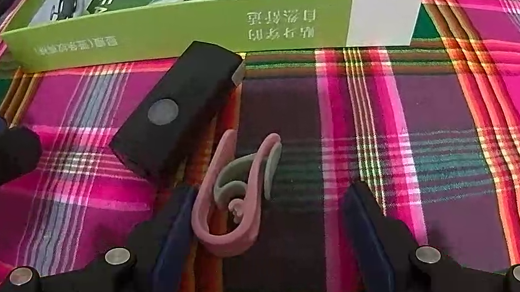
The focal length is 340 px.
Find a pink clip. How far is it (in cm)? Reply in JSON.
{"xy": [238, 240], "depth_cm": 10.2}
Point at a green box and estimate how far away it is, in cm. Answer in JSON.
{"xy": [269, 17], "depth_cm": 16.0}
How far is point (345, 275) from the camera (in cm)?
10.6
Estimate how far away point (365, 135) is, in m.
0.142
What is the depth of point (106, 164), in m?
0.140
